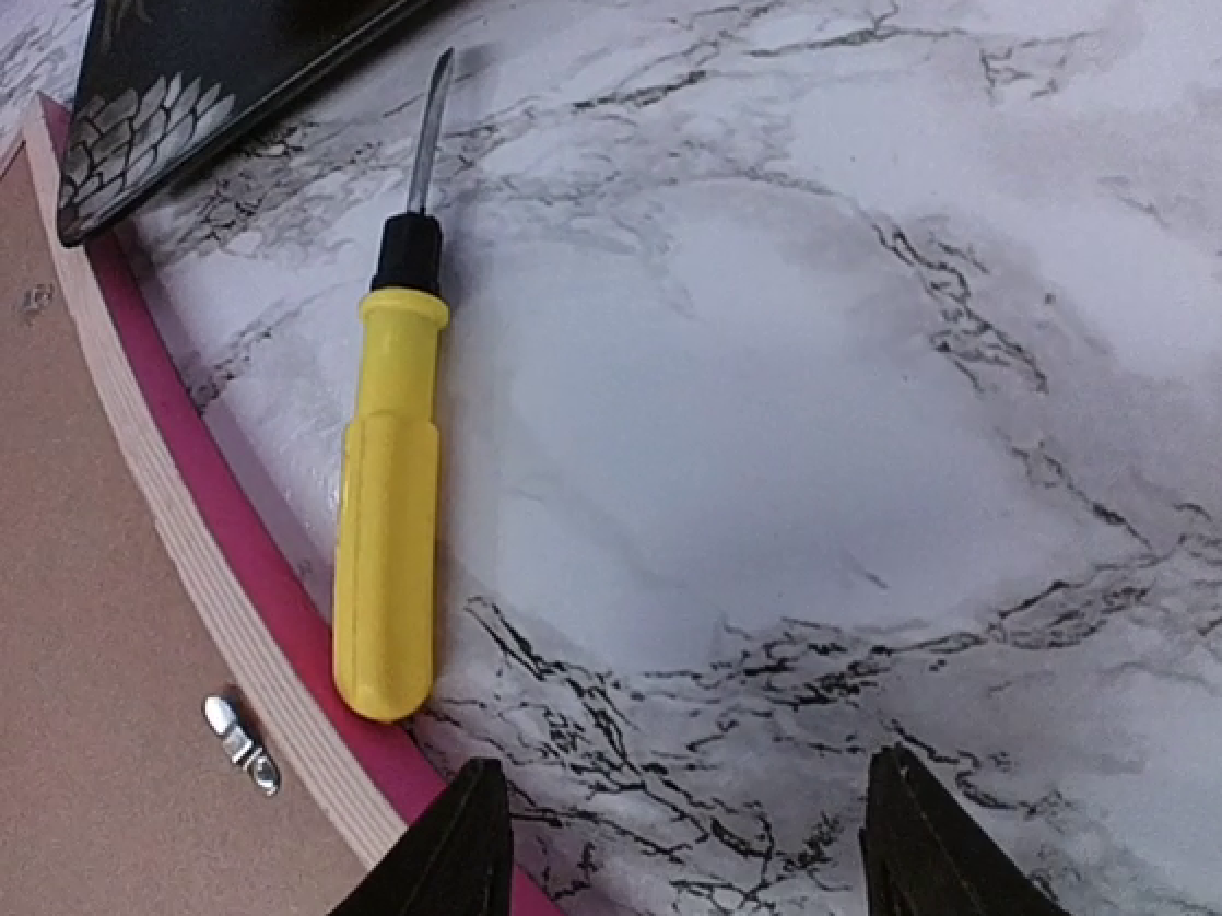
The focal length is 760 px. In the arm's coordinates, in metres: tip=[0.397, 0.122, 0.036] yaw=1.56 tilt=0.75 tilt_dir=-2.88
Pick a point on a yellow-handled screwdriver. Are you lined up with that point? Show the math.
Yellow-handled screwdriver: pixel (381, 626)
Spot straight below the gripper: (726, 760)
Offset right in the picture ≈ -0.058 m
Offset up in the picture ≈ 0.021 m
Picture right, in the arm's axes = (cos(yaw), sin(yaw)) = (cos(1.56), sin(1.56)) = (0.011, 1.000)
Picture up, in the arm's axes = (-sin(yaw), cos(yaw)) = (-1.000, 0.011)
Move = offset right * picture right + offset up * picture up = -0.058 * (0.011, 1.000) + 0.021 * (-1.000, 0.011) = (-0.022, -0.058) m
New position = tip + move = (0.397, 0.122) + (-0.022, -0.058) = (0.375, 0.064) m
Distance to move = sqrt((-0.022)^2 + (-0.058)^2) = 0.062 m
Lined up (within 0.02 m)? 0.062 >= 0.02, so no
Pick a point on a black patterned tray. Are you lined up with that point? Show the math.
Black patterned tray: pixel (206, 42)
Spot straight below the gripper: (726, 760)
Offset right in the picture ≈ -0.167 m
Offset up in the picture ≈ 0.198 m
Picture right, in the arm's axes = (cos(yaw), sin(yaw)) = (cos(1.56), sin(1.56)) = (0.011, 1.000)
Picture up, in the arm's axes = (-sin(yaw), cos(yaw)) = (-1.000, 0.011)
Move = offset right * picture right + offset up * picture up = -0.167 * (0.011, 1.000) + 0.198 * (-1.000, 0.011) = (-0.200, -0.165) m
New position = tip + move = (0.397, 0.122) + (-0.200, -0.165) = (0.197, -0.043) m
Distance to move = sqrt((-0.200)^2 + (-0.165)^2) = 0.259 m
Lined up (within 0.02 m)? 0.259 >= 0.02, so no
